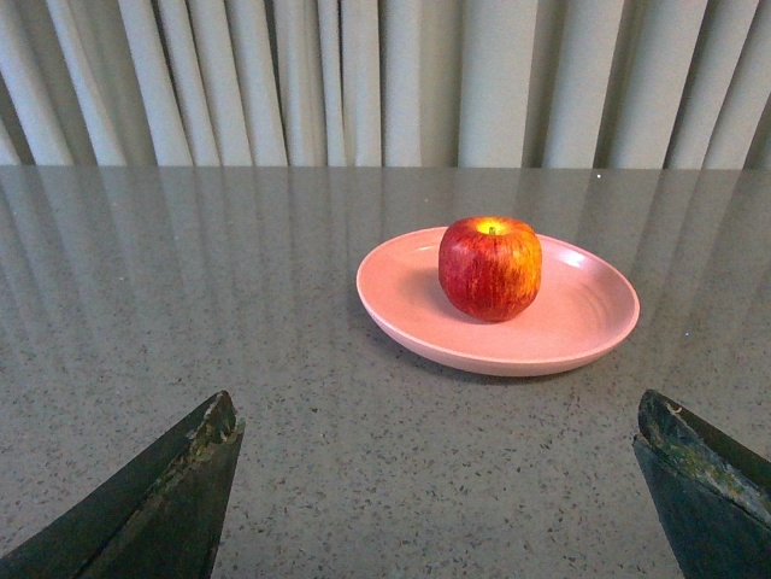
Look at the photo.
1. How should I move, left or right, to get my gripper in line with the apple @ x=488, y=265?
Right.
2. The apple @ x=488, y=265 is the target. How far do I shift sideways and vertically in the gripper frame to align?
5.5 cm to the right and 6.2 cm down.
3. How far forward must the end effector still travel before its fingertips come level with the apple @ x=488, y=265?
Roughly 18.8 cm.
